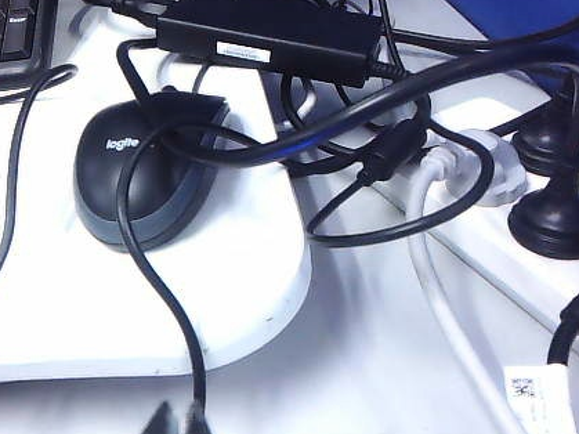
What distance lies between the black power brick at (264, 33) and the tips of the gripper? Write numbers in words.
Twelve inches.
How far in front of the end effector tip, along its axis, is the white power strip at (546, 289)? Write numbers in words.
Five inches.
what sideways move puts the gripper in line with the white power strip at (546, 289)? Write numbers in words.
Five inches to the right.
